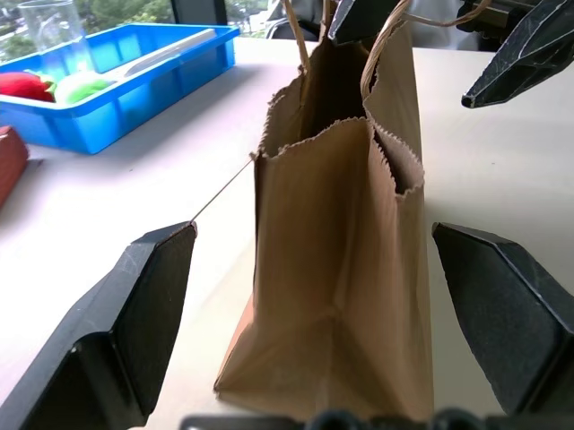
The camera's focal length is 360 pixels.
Prompt: Check whether the distance from the camera to the bag @ [342, 250] is below 30 cm.
Response: yes

Prompt: How do the spot at [298, 404] and the spot at [56, 259] compare, which is closer to the camera? Reply in plain English.
Response: Between the spot at [56, 259] and the spot at [298, 404], the nearer to the camera turns out to be the spot at [298, 404].

Prompt: Is the spot at [463, 320] less than 6 cm from the camera?
Response: no

Prompt: Is the spot at [402, 301] more than 20 cm from where the picture was taken?
Response: no

Prompt: If I'm looking through this camera, how far away is the spot at [213, 87]? No need to be exact. Reply in plain English.
Response: Measured from the camera, the spot at [213, 87] is 53 cm away.

Prompt: Given the spot at [124, 187] and the spot at [280, 183], return the one closer to the camera. Reply in plain English.
Response: Of the spot at [124, 187] and the spot at [280, 183], the camera is closer to the spot at [280, 183].

Prompt: Checking: how far is the bag @ [342, 250] from the spot at [56, 259]? No need to be exact. Reply in plain English.
Response: The segment joining the bag @ [342, 250] and the spot at [56, 259] has a length of 23 cm.

Prompt: How far is the spot at [124, 187] to the spot at [402, 301]? No need to be exact. Reply in plain English.
Response: Going straight from the spot at [124, 187] to the spot at [402, 301] covers 30 cm.

